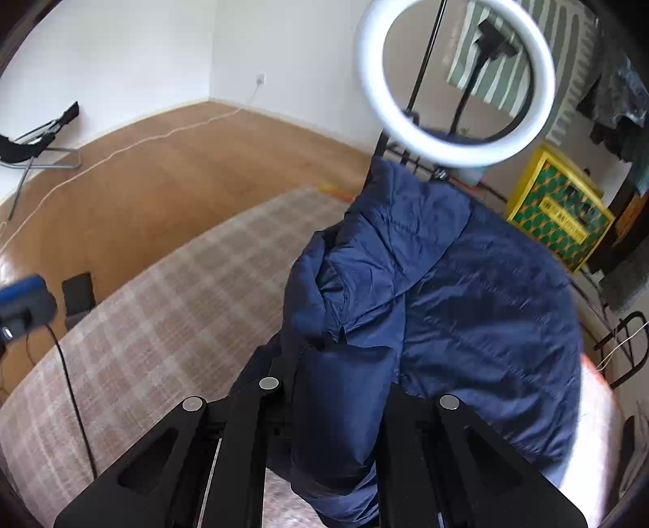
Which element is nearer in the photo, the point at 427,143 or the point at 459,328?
the point at 459,328

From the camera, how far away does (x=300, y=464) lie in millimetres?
60

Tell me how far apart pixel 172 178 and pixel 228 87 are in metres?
1.37

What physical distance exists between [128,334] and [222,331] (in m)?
0.10

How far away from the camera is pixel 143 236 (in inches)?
25.46

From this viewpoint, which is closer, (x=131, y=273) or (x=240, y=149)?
(x=131, y=273)

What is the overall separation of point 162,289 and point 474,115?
115.7 cm

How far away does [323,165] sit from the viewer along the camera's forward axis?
109.2 cm

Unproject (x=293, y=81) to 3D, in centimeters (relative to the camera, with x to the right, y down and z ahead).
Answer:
(-17.3, -119.4, 126.3)

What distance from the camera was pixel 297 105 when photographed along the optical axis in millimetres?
1363

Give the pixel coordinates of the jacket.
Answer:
[467, 305]

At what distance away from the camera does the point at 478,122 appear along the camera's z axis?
74.0 cm

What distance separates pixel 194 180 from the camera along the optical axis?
2.859 feet

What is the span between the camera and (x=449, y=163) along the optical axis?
0.25 metres

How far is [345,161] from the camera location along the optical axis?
1.16m

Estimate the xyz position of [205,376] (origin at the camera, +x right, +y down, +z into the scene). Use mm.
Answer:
(-87, 82, 160)

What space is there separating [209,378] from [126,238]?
0.75m

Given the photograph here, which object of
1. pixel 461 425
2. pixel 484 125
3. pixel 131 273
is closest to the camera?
pixel 461 425
